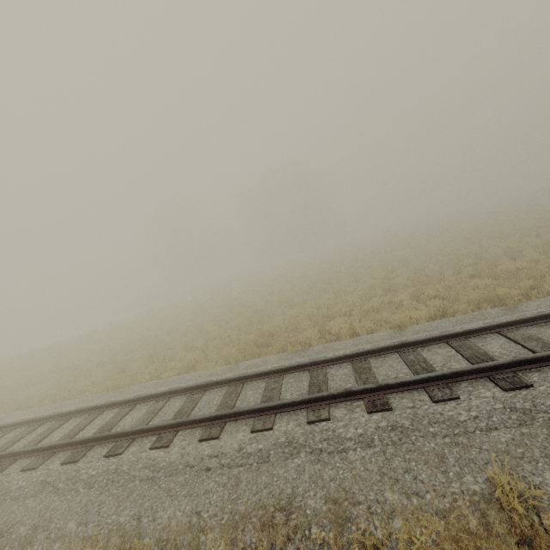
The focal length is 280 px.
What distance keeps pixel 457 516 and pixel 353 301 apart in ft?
32.1

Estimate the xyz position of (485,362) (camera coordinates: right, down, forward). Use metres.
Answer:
(3.96, 1.64, 5.18)

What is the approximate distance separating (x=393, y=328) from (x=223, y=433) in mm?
6017

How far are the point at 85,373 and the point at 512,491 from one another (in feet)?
52.1

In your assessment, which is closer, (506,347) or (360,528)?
(360,528)

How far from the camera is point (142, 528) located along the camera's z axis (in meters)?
4.01

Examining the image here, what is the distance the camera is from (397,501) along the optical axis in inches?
134

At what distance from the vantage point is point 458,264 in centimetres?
1379

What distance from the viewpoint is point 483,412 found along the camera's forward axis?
165 inches

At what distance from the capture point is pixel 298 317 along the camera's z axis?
1237 cm

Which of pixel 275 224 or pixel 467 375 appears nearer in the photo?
pixel 467 375

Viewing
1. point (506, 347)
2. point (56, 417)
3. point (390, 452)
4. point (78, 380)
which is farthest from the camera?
point (78, 380)

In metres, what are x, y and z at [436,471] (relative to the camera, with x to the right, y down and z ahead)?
(2.12, 2.57, 3.59)

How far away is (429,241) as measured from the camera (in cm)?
2409

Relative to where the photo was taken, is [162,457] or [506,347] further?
[506,347]

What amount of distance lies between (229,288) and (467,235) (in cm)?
2395

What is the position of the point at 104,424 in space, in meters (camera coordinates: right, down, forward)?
(-4.37, 3.82, 7.05)

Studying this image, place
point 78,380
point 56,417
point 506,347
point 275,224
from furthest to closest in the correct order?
point 275,224, point 78,380, point 56,417, point 506,347

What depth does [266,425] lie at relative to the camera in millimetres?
5148

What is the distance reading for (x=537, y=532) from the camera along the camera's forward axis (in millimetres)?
2877
